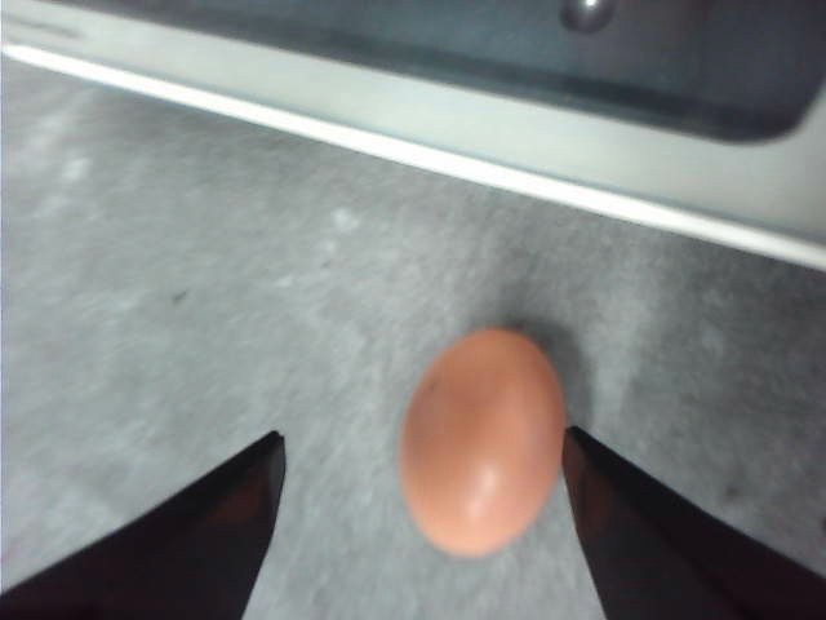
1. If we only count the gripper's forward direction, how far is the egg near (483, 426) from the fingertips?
Approximately 0.7in.
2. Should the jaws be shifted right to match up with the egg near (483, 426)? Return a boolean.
True
